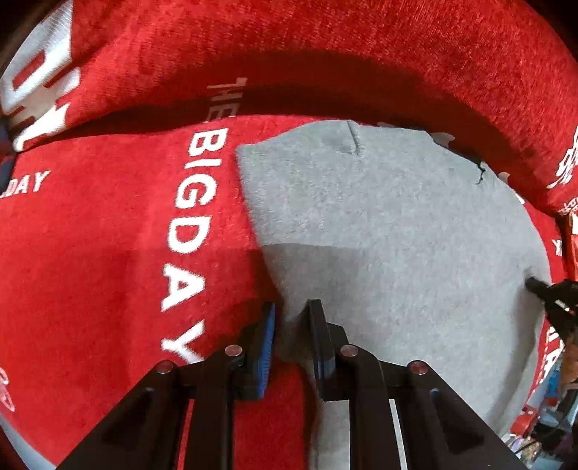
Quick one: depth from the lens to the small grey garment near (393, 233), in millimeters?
159 mm
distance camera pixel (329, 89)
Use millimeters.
179 mm
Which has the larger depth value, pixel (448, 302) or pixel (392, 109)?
Pixel (392, 109)
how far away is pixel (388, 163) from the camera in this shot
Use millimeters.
182 mm
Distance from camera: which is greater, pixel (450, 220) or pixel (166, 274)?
Pixel (450, 220)
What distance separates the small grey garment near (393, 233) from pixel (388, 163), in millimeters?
68 mm
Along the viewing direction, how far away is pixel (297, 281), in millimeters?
137 mm
